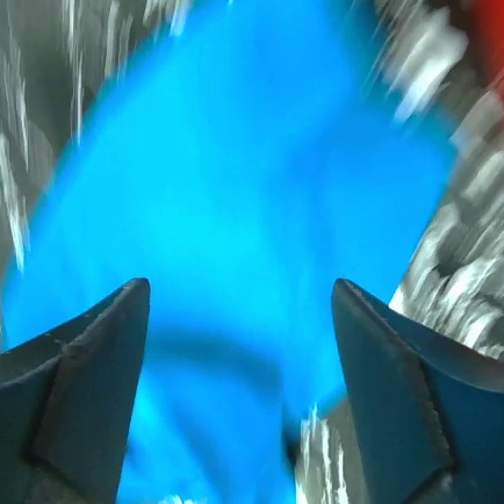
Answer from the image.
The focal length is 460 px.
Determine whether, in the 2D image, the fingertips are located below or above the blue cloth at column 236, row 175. In the 2D image, the fingertips are below the blue cloth at column 236, row 175.
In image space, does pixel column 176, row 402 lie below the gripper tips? Yes.
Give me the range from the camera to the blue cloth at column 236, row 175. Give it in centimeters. The camera is 29.8cm from the blue cloth.
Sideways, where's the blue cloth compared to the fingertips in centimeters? Roughly 0.3cm left for the blue cloth.
